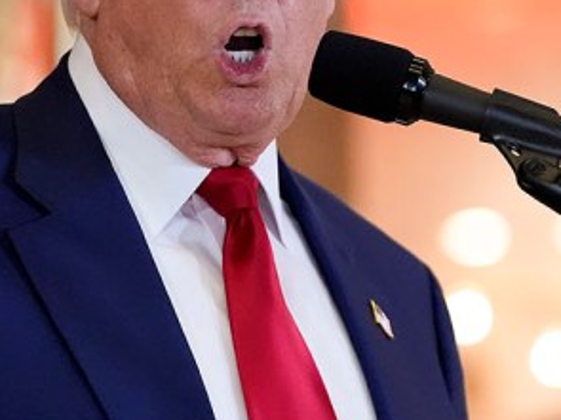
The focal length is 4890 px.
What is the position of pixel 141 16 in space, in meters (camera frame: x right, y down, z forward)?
(-0.12, -0.16, 4.09)

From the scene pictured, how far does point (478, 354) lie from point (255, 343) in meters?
7.92

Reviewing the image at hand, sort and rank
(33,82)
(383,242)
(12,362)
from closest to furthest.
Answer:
1. (12,362)
2. (383,242)
3. (33,82)

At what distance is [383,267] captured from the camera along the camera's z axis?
460cm

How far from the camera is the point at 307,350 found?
162 inches

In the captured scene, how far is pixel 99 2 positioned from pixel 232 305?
0.33m

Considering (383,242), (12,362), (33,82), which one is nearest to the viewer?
(12,362)

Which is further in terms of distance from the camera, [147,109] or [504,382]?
[504,382]

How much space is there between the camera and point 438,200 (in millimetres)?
11808

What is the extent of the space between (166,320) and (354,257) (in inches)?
25.6

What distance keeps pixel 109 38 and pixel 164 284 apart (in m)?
0.29

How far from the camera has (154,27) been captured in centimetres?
407

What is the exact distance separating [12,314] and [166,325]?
159mm

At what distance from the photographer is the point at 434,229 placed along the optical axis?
1182 cm

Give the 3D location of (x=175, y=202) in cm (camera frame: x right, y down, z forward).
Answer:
(-9, -1, 409)

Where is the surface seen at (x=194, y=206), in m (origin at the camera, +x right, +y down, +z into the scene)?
(-0.07, 0.00, 4.15)

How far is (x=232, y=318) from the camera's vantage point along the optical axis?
402 centimetres

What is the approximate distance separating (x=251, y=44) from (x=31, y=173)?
0.77ft

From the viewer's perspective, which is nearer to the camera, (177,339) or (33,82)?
(177,339)

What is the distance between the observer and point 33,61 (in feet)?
36.0

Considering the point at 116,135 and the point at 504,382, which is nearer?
the point at 116,135

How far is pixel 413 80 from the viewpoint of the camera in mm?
3721

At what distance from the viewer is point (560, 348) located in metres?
11.9
